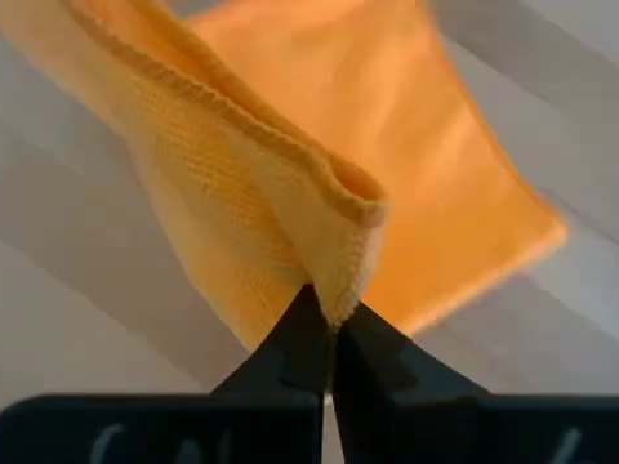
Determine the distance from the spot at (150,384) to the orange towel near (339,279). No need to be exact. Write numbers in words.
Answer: Sixteen centimetres
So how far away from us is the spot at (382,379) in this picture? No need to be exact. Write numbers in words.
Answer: Six centimetres
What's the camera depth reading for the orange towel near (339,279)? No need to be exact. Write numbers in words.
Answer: Nine centimetres
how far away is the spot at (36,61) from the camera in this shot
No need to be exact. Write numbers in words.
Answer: Twenty-two centimetres
